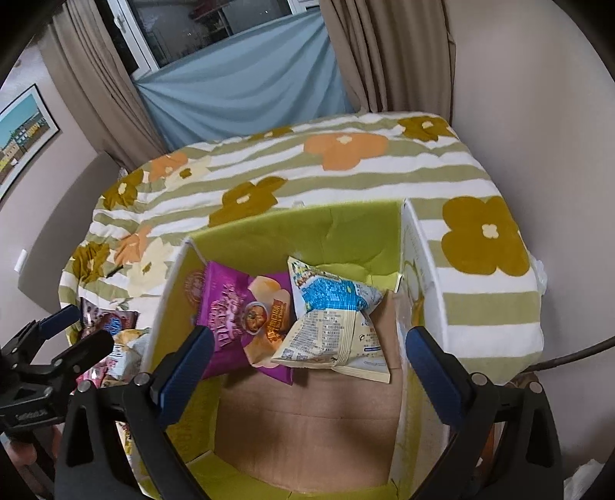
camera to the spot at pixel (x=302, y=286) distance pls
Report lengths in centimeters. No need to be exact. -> Close to 25 cm.
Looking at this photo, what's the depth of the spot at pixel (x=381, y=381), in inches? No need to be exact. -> Approximately 8 in.
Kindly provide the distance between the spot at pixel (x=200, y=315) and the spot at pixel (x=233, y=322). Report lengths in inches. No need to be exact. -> 2 in
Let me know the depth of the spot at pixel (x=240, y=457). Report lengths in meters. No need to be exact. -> Its depth is about 0.20 m.
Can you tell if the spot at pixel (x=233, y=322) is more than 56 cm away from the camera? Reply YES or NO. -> NO
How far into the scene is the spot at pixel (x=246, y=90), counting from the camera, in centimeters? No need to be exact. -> I'd say 105 cm.
